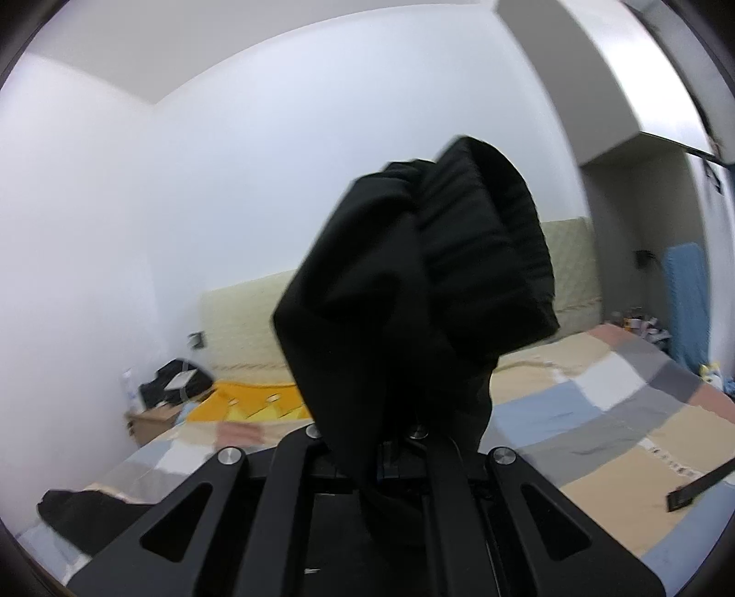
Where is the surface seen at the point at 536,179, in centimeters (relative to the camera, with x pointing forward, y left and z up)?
(98.7, -75.5, 53.8)

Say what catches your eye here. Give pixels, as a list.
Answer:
- patchwork cover (597, 413)

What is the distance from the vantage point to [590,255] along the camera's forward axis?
2.886 feet

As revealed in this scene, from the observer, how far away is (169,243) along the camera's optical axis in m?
1.26

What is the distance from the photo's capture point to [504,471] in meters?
0.06

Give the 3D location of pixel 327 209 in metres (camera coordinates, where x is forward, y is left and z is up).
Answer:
(1.124, 0.151, 0.387)

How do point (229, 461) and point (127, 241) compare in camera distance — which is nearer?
point (229, 461)

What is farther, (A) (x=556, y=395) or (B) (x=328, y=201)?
(B) (x=328, y=201)

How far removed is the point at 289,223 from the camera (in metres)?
1.15

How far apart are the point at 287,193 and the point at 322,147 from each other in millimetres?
255

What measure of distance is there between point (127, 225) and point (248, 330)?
3.299 ft

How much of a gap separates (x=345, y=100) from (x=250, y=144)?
1.647ft

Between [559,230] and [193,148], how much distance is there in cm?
182.6

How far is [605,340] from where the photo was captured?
0.65 metres

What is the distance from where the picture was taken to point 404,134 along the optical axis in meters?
1.05

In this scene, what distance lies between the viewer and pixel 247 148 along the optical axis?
1.14 metres

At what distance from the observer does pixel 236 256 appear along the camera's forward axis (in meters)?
1.21

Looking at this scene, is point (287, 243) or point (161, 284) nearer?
point (287, 243)
